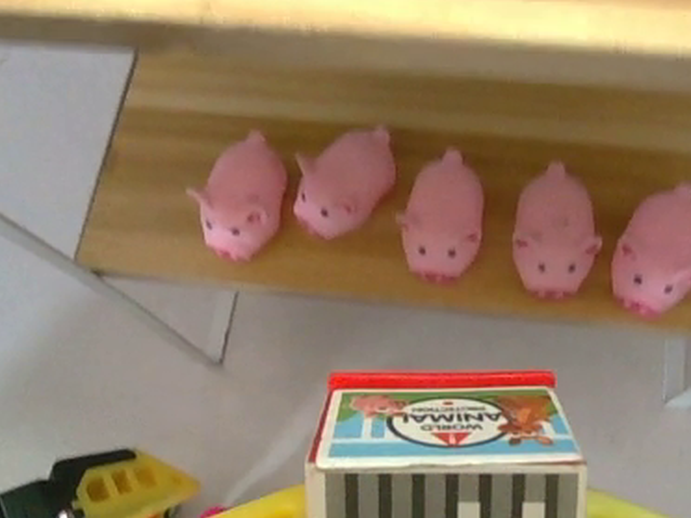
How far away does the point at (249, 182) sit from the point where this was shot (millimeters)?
294 millimeters
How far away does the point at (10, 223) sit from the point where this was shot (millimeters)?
270 millimeters
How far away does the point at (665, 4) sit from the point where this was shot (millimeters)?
122 millimeters
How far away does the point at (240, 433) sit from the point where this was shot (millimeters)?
450 millimeters
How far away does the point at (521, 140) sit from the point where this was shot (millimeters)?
304 millimeters
